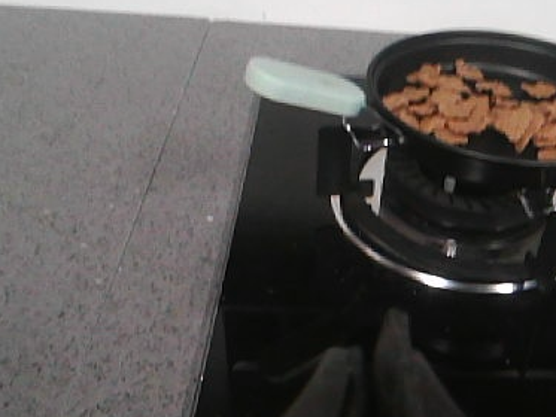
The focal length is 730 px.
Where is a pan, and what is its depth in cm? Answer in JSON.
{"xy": [488, 161], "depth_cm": 37.5}
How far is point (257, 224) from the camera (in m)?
0.457
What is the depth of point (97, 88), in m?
0.572
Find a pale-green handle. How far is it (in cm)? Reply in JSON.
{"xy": [282, 81], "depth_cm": 35.4}
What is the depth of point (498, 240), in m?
0.436
